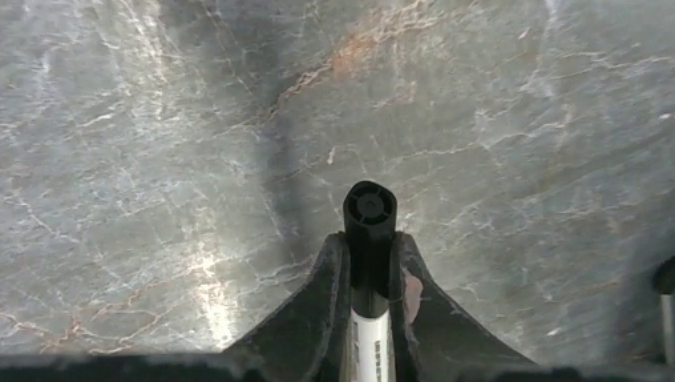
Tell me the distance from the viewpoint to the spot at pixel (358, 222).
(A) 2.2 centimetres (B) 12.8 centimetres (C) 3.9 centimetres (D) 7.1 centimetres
(B)
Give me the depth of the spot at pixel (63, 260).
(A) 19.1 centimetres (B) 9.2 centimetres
(A)
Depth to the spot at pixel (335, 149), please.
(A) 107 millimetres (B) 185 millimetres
(B)
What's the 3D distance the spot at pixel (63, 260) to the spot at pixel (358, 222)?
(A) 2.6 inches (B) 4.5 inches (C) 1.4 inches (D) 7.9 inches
(B)
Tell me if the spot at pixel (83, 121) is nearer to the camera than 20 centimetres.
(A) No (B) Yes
(B)
